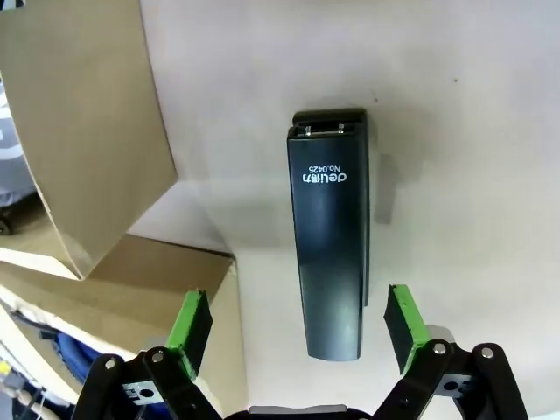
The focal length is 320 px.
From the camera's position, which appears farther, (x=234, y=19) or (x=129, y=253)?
(x=129, y=253)

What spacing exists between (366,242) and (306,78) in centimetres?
7.5

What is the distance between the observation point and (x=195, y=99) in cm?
14.6

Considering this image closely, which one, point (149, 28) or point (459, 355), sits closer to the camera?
point (459, 355)

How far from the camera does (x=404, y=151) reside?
137 mm

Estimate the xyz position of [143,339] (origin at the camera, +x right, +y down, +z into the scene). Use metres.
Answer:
(-0.069, 0.061, 0.142)

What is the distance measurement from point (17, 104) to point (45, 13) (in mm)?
36

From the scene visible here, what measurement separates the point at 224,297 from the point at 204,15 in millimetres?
156

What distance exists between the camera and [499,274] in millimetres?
159

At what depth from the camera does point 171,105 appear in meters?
0.151

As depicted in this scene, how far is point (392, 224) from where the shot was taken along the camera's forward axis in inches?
6.29

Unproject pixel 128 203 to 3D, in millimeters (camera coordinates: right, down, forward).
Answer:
(-72, -7, 139)

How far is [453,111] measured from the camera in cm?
12.1

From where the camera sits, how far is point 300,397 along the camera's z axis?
29.4 cm

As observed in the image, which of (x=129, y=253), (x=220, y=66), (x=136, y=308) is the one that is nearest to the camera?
(x=220, y=66)

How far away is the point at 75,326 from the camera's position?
5.73 inches

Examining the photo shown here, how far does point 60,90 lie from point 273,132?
96 mm

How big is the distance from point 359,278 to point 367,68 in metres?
0.088

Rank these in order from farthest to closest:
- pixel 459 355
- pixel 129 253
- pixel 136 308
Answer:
pixel 129 253
pixel 136 308
pixel 459 355

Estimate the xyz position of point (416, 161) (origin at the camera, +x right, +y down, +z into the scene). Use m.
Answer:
(0.063, -0.026, 0.138)

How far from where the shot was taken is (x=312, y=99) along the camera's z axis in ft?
0.440

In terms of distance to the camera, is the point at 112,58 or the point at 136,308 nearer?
the point at 112,58

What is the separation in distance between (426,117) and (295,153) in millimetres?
63
